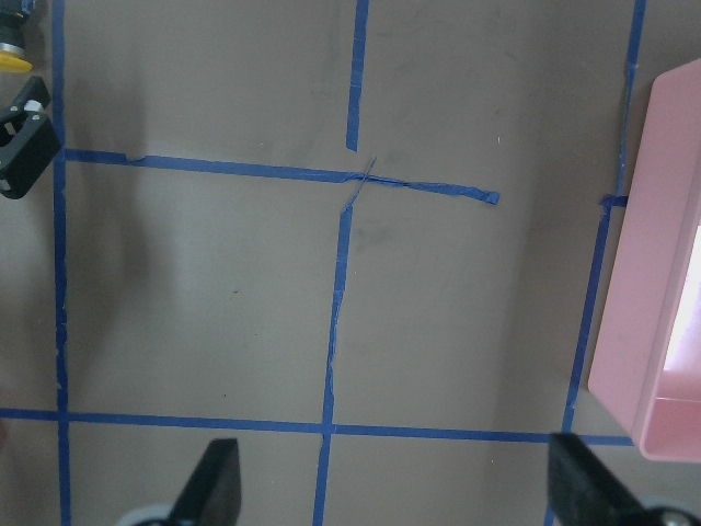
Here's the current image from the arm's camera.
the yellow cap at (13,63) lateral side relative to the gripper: left
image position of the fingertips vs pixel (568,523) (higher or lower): higher
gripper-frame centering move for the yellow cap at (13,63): 270 millimetres to the left and 186 millimetres up
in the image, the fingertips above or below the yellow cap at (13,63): below
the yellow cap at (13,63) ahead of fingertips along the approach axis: 239 millimetres
